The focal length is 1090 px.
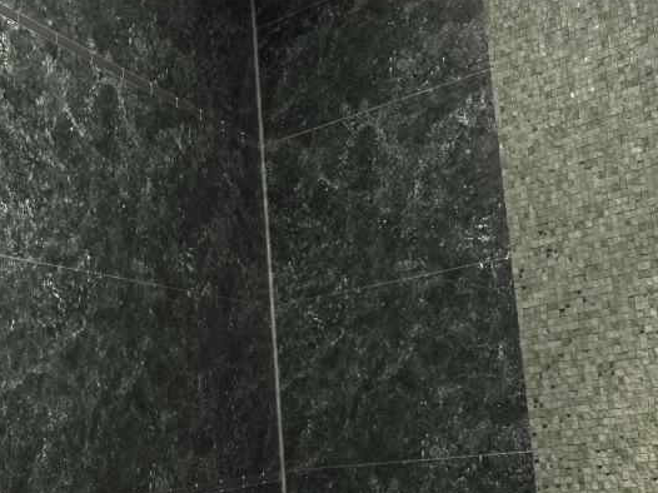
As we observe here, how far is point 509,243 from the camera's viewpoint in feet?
10.1

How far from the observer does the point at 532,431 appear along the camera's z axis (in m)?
2.99

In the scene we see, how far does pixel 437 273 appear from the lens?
3.29m

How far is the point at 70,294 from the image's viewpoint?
8.97 feet

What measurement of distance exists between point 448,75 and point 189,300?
101 cm

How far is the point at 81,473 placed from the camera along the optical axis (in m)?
2.68

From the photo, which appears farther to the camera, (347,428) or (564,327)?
(347,428)

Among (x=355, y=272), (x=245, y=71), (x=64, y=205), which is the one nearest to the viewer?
(x=64, y=205)

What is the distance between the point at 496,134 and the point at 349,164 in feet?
1.99

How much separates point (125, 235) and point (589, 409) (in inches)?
51.2

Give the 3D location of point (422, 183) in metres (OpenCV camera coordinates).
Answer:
(0.28, -0.19, 3.36)

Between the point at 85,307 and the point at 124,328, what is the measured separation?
17 centimetres

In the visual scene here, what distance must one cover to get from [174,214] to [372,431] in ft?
2.92

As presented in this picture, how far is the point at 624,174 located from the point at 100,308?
137cm

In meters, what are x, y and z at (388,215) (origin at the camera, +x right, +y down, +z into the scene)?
(0.19, -0.10, 3.45)

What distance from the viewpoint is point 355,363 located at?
138 inches

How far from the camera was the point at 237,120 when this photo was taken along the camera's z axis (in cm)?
375

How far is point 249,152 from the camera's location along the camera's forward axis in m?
3.82

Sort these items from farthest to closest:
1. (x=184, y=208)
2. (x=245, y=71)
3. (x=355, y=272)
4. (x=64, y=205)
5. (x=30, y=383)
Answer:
(x=245, y=71) > (x=355, y=272) > (x=184, y=208) > (x=64, y=205) > (x=30, y=383)

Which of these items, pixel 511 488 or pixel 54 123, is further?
pixel 511 488

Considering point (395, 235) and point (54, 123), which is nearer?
point (54, 123)

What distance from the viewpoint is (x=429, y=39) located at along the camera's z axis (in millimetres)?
3369

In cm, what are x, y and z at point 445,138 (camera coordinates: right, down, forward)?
(35, -33, 330)
